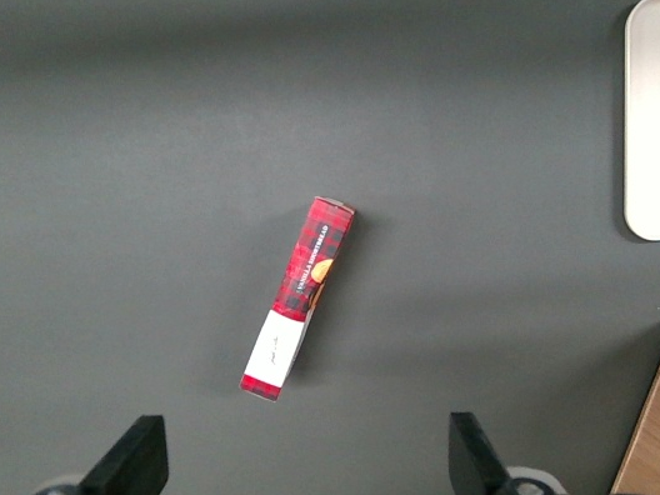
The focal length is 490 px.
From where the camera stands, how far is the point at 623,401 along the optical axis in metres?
0.550

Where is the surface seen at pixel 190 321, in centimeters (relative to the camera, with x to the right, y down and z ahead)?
(-16.3, 8.7, 56.8)

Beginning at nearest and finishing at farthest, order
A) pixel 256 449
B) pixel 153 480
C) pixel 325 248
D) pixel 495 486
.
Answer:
pixel 495 486
pixel 153 480
pixel 325 248
pixel 256 449

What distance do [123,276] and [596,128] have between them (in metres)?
0.555

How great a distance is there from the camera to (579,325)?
54.2 cm

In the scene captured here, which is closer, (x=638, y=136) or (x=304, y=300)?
(x=304, y=300)

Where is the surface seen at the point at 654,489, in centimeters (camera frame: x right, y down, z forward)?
(35.9, 26.8, 51.8)

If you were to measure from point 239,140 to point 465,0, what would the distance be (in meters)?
0.282

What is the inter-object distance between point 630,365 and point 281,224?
43.1 cm

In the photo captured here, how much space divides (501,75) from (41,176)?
0.523 metres

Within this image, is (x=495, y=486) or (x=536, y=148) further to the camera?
(x=536, y=148)

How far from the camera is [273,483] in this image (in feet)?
1.920

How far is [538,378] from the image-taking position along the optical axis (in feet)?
1.809

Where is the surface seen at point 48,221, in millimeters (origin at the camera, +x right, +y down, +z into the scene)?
(-325, -29, 563)

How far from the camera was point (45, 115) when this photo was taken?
0.551m

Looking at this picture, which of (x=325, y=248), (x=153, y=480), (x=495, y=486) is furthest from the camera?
(x=325, y=248)

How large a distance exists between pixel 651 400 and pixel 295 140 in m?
0.493

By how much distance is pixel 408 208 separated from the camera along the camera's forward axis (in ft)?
1.765

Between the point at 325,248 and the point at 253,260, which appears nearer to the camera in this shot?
the point at 325,248

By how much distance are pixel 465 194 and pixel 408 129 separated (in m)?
0.095

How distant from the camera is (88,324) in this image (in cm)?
57.4

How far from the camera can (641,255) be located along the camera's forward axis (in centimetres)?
53.0

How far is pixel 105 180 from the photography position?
0.555 metres
